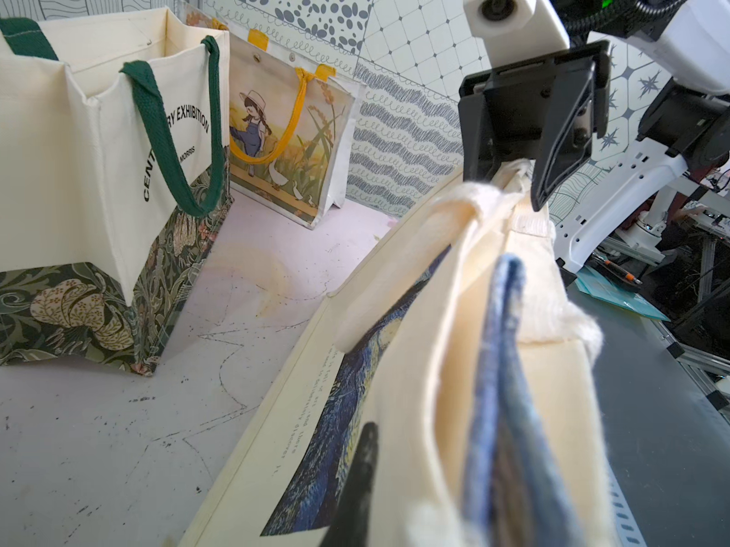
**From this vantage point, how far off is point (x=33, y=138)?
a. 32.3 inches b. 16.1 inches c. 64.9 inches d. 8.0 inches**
d

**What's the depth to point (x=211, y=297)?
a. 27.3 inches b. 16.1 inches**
b

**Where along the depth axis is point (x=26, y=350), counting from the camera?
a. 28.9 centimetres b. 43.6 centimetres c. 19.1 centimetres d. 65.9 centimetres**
a

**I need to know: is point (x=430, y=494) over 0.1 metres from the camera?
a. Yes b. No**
b

